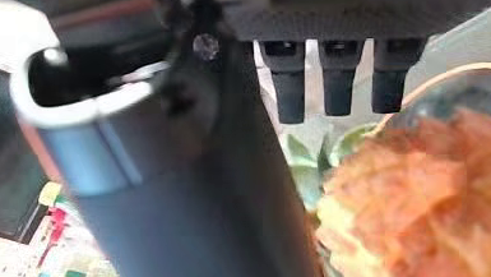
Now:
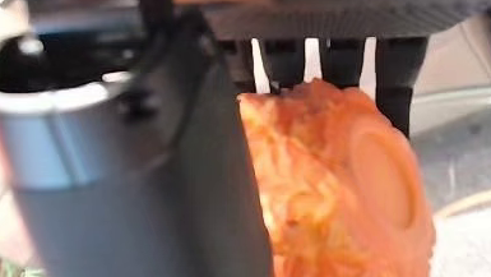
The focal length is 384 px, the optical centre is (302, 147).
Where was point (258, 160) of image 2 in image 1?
hidden
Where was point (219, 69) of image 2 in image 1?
on the gripper
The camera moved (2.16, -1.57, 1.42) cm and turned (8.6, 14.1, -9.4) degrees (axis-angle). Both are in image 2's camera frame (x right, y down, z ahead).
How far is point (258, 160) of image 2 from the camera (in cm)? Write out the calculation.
In image 1: hidden, so can't triangulate
Depth by eye ≈ 11.0 cm
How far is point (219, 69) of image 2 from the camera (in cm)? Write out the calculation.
In image 1: it moves with the camera, so can't triangulate
Depth by eye ≈ 6.2 cm
